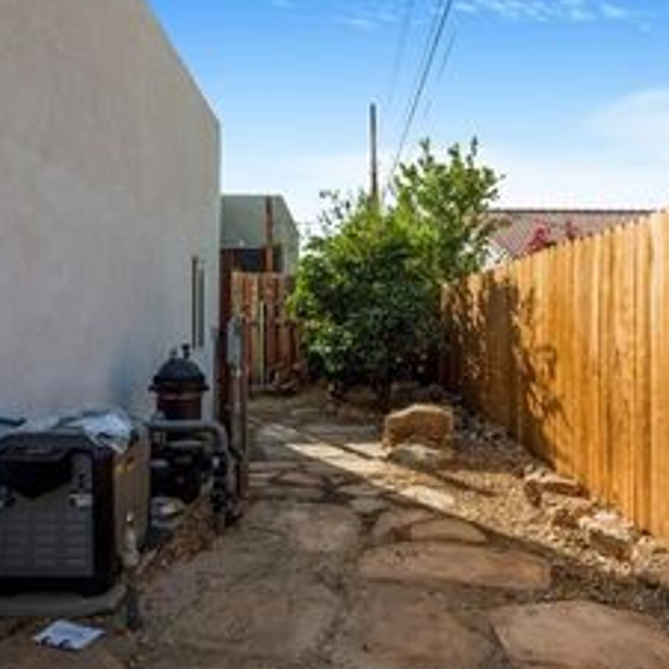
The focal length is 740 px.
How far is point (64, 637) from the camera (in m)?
3.014
